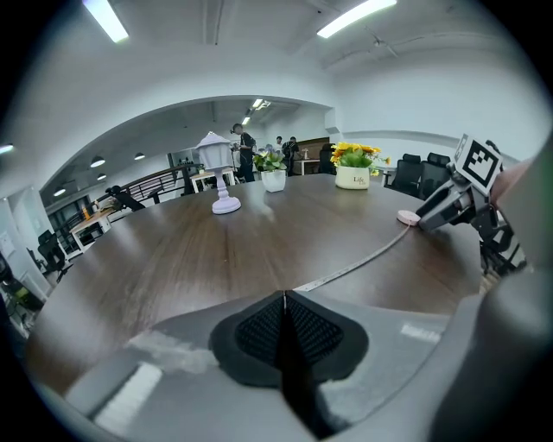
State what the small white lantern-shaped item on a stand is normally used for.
It is normally used as a lamp to give light or decorate a space.
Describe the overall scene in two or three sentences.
A wide-angle view shows a dark brown wooden table in an office-like room, with a gripper's jaws in the foreground and another gripper at the right. A long, thin pale strip stretches across the table between the two grippers, and a lamp-like ornament and two potted plants stand toward the back. Chairs, desks and a few people are visible in the background under ceiling lights.
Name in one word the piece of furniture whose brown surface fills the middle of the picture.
Table
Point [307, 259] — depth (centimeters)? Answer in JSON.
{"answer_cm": 15}
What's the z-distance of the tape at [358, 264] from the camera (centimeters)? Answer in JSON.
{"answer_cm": 13}
